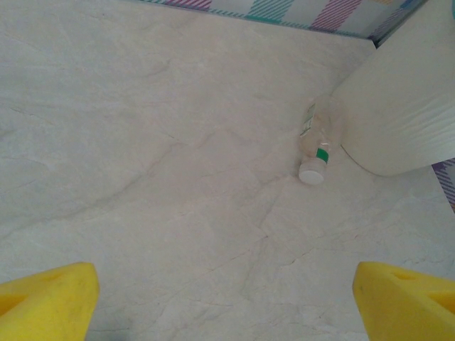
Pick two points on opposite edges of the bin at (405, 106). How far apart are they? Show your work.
True span ≈ 24.9 cm
Edge pixels: (393, 33), (393, 175)
Span in pixels = 175 - 33 = 142 px
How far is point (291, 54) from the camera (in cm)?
58.0
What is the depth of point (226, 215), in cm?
39.3
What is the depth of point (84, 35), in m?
0.410
